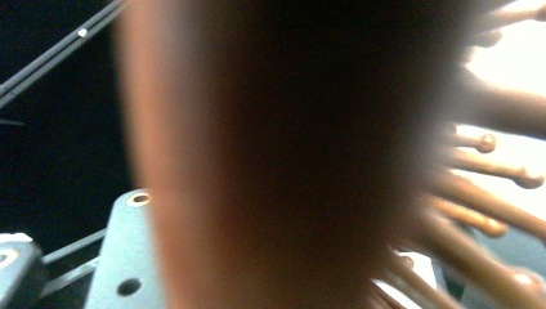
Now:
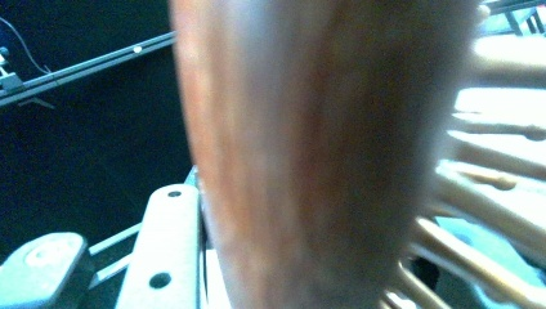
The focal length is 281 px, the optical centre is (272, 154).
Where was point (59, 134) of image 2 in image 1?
[41, 148]
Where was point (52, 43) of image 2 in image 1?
out of view
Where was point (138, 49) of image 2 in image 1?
[83, 32]
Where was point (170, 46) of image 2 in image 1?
[117, 20]
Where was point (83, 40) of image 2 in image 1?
[19, 39]
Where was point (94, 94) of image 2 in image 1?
[59, 96]
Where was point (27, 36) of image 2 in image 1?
out of view
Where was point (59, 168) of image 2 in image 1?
[57, 182]
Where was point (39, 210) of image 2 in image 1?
[55, 228]
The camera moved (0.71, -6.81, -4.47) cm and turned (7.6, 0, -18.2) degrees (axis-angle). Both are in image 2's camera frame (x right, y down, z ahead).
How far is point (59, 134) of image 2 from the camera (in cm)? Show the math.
In image 1: (41, 148)
Lens distortion: small
Without the rotation = (41, 148) rotated by (-7.6, 0, 18.2) degrees = (51, 113)
Shift in y = 113 − 134 = -21 px
Pixels from centre = 113 − 154 = -41 px
Depth = (focal length × move down − pixels from centre × move ahead) ÷ shift = (281 × (-6.81) − (-41) × (-4.47)) ÷ (-21) = (-1913.61 − 183.27) ÷ (-21) = -2096.88 ÷ (-21) = 99.9 cm
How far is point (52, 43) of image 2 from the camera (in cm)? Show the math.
In image 1: out of view, so can't triangulate
Estimated depth ≈ 88.2 cm
